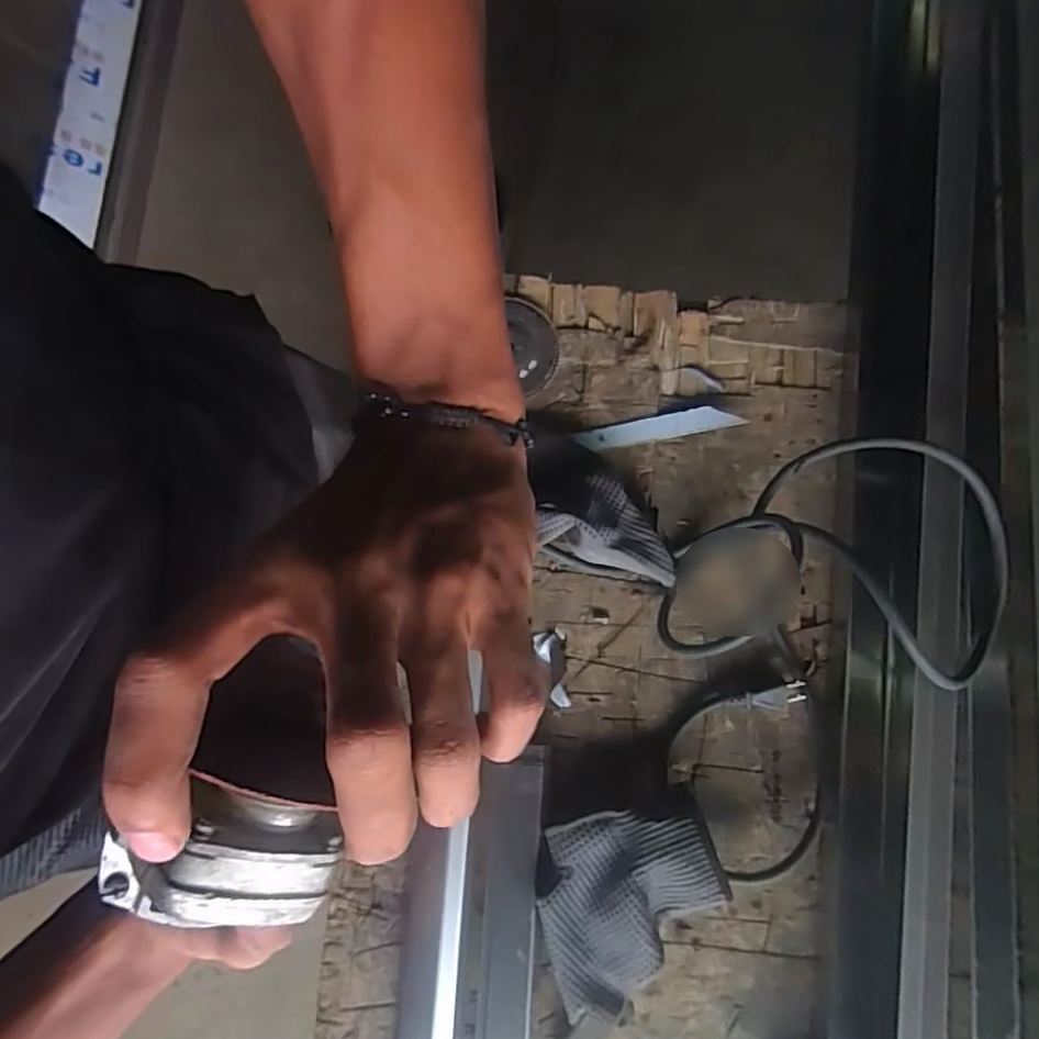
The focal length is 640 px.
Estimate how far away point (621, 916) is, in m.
0.45
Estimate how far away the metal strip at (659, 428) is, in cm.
55.4
